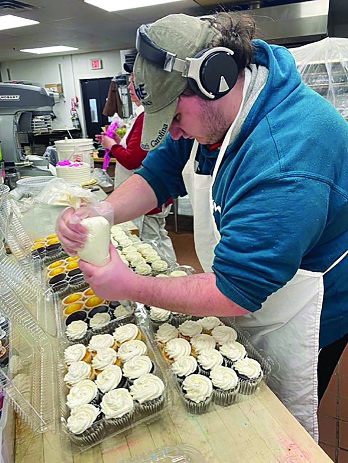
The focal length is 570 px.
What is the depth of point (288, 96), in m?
1.24
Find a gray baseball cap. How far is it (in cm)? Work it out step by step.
Location: (163, 81)
Edge pixels: (141, 147), (188, 16)
Span in the image = sqrt((188 - 141)^2 + (147 - 16)^2) = 139 px
Actual span: about 29.9 cm
Distance = focal length * actual span / span in the image = 570 * 29.9 / 139 = 122.6 cm
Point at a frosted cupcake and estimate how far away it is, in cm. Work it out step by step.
Location: (148, 393)
Edge pixels: (146, 374), (151, 413)
Span in the image = sqrt((151 - 146)^2 + (413 - 374)^2) = 39 px
Actual span: about 8.7 cm
Distance = focal length * actual span / span in the image = 570 * 8.7 / 39 = 127.2 cm
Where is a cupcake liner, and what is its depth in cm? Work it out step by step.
Location: (198, 406)
Edge pixels: (186, 407), (210, 403)
Span in the image = sqrt((210 - 186)^2 + (407 - 403)^2) = 24 px
Actual span: about 5.3 cm
Distance = focal length * actual span / span in the image = 570 * 5.3 / 24 = 125.9 cm
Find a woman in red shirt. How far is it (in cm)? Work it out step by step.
Location: (128, 167)
Edge pixels: (126, 69), (173, 258)
Span in the image = sqrt((173 - 126)^2 + (258 - 69)^2) = 195 px
Actual span: about 101.4 cm
Distance = focal length * actual span / span in the image = 570 * 101.4 / 195 = 296.4 cm
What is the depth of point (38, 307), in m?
1.58
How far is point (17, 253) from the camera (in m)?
1.78
